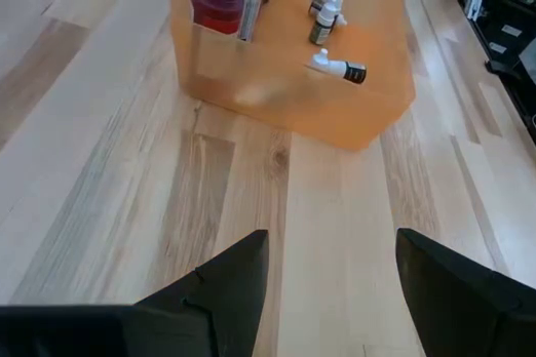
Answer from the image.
<question>How far ahead, along the approach direction, is the small bottle at pixel <319, 32> from the gripper fingers?</question>
<answer>12.3 inches from the fingertips.</answer>
